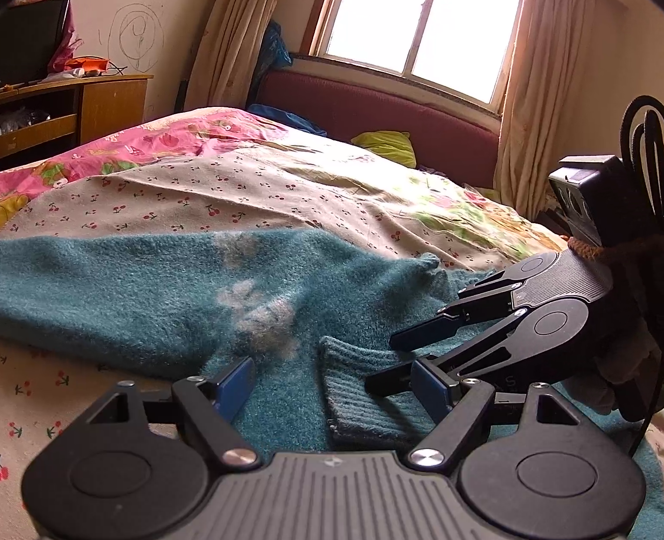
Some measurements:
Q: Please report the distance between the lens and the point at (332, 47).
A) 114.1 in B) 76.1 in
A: B) 76.1 in
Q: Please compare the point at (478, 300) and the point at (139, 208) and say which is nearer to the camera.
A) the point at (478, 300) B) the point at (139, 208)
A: A) the point at (478, 300)
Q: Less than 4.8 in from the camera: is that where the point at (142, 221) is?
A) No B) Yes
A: A) No
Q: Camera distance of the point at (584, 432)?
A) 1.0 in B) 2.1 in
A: B) 2.1 in
